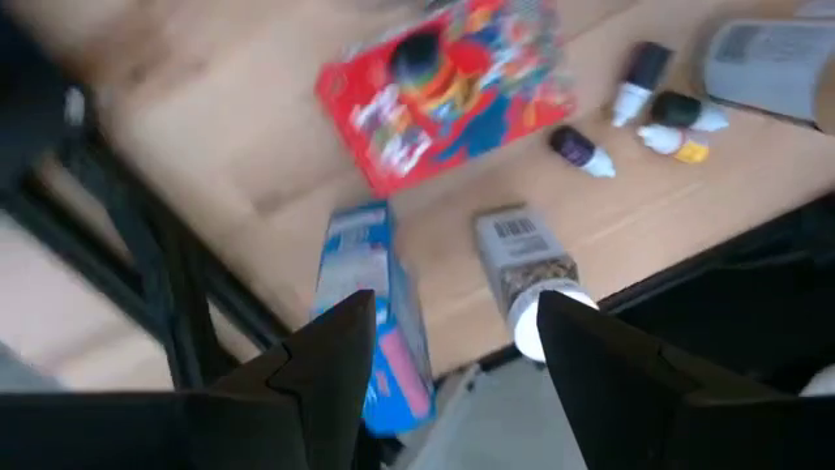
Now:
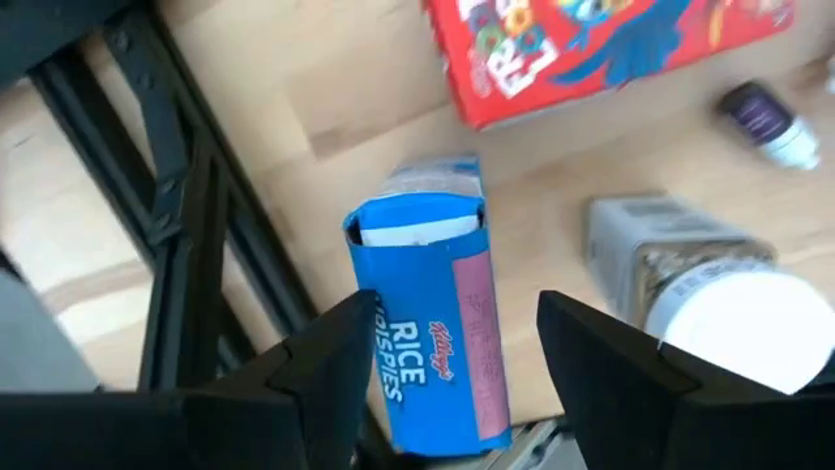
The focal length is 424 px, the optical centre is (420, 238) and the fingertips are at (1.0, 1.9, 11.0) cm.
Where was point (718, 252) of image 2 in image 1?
[544, 269]
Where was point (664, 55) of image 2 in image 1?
[500, 137]
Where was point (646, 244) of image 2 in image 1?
[504, 269]
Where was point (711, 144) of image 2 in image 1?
[550, 165]
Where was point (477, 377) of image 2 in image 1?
[407, 389]
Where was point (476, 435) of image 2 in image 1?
[413, 417]
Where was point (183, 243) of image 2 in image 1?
[181, 318]
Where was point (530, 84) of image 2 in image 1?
[416, 163]
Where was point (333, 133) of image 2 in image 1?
[271, 196]
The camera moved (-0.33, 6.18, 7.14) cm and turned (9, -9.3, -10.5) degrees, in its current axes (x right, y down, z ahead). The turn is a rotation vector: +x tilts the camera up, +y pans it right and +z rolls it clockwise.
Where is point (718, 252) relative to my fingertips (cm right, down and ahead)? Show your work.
Match in image 1: (544, 269)
Lens distortion: small
Without the rotation = (544, 269) rotated by (-9, 9.3, 10.5) degrees = (613, 373)
Shift in y = 373 - 252 = 121 px
Pixels from centre = 373 - 238 = 135 px
Depth = (focal length * move down - pixels from centre * move ahead) / shift = (424 * 6.18 - 135 * 7.14) / 121 = (2620.32 - 963.9) / 121 = 1656.42 / 121 = 13.7 cm
Right of the camera = (x - centre x) * depth / focal length = (718 - 420) * 13.7 / 424 = 9.6 cm
Down from the camera = (y - centre y) * depth / focal length = (252 - 238) * 13.7 / 424 = 0.5 cm
From the fingertips = (right, down, depth) - fingertips = (9.6, 0.5, 13.7) - (1.0, 1.9, 11.0) = (8.6, -1.4, 2.7) cm
Between the fingers? no
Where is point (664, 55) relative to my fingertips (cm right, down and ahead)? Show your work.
Match in image 1: (500, 137)
Lens distortion: small
Without the rotation = (500, 137) rotated by (-9, 9.3, 10.5) degrees = (583, 225)
Shift in y = 225 - 55 = 170 px
Pixels from centre = 225 - 238 = -13 px
Depth = (focal length * move down - pixels from centre * move ahead) / shift = (424 * 6.18 - (-13) * 7.14) / 170 = (2620.32 - (-92.82)) / 170 = 2713.14 / 170 = 16.0 cm
Right of the camera ~ 9.4 cm
Down from the camera ~ -7.0 cm
From the fingertips = (right, down, depth) - fingertips = (9.4, -7.0, 16.0) - (1.0, 1.9, 11.0) = (8.4, -8.9, 5.0) cm
Between the fingers? no
